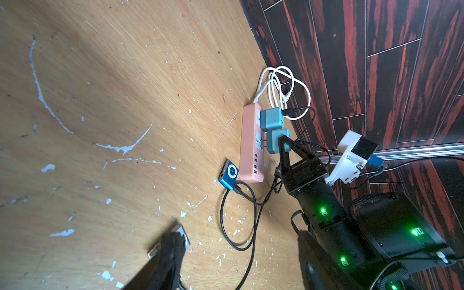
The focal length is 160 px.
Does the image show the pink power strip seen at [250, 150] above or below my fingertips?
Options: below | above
above
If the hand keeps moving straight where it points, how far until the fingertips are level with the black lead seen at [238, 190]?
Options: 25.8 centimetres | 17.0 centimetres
17.0 centimetres
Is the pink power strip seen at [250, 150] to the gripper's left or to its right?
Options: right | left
right
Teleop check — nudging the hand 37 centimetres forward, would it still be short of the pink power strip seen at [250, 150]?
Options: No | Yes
No
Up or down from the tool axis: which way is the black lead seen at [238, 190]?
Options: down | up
down
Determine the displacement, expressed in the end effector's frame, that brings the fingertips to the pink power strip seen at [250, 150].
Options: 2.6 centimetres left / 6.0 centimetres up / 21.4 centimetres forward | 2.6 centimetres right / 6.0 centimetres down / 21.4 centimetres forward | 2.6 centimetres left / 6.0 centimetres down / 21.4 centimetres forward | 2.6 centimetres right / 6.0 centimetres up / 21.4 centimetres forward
2.6 centimetres right / 6.0 centimetres down / 21.4 centimetres forward
